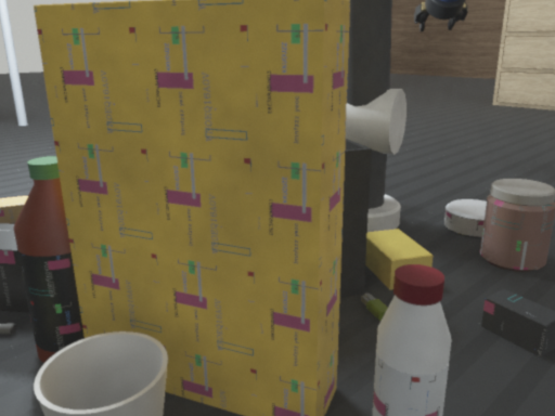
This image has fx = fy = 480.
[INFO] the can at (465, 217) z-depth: 27.6 inches.
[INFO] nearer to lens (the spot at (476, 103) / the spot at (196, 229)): The spot at (196, 229).
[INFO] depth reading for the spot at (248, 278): 13.3 inches.
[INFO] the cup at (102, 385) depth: 13.8 inches.
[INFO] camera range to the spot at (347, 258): 21.1 inches.
